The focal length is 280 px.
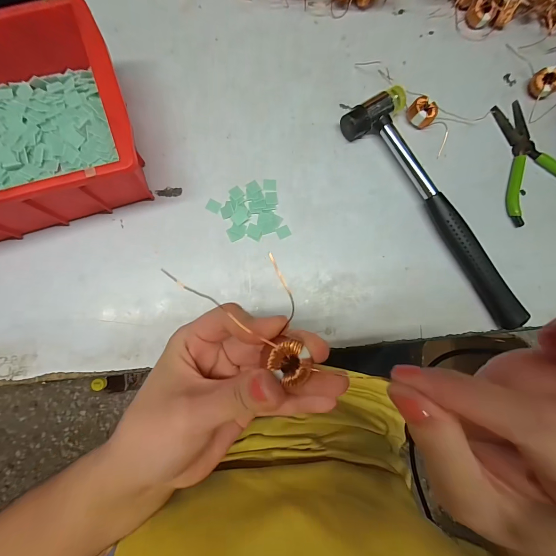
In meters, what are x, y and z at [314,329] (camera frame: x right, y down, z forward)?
(0.032, 0.044, 0.244)

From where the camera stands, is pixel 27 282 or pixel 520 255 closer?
pixel 27 282

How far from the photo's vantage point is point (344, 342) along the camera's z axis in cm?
24.5

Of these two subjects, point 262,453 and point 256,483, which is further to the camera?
point 262,453

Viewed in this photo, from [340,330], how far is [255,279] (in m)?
0.086

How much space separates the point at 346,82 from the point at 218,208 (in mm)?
177

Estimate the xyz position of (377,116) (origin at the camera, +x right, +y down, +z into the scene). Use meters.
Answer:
(0.088, -0.144, 0.252)

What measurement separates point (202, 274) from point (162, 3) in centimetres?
26.2

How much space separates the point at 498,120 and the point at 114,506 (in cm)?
43.8

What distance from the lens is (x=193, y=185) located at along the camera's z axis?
25.1 cm

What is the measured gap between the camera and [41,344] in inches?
8.91

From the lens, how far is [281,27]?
27.6 cm

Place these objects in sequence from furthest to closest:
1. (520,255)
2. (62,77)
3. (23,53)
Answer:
(520,255)
(62,77)
(23,53)

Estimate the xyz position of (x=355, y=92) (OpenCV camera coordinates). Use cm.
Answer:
(7.6, -18.0, 27.6)

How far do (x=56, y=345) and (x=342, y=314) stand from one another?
236 millimetres

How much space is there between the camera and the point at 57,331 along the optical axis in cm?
22.8

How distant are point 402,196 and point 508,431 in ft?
0.696

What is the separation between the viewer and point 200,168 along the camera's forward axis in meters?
0.253

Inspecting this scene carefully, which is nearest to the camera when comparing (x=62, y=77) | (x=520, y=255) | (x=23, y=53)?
(x=23, y=53)

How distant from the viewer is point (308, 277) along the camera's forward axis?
250mm

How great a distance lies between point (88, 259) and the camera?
0.770 feet

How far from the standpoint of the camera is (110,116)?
18.9 centimetres

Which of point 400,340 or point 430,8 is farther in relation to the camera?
point 430,8
